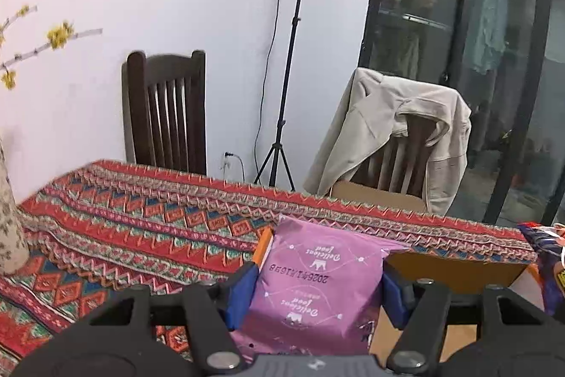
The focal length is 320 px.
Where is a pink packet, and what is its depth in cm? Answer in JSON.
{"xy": [316, 300], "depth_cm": 12.0}
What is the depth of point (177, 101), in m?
0.84
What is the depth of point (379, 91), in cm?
111.1
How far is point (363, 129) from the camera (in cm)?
113.3
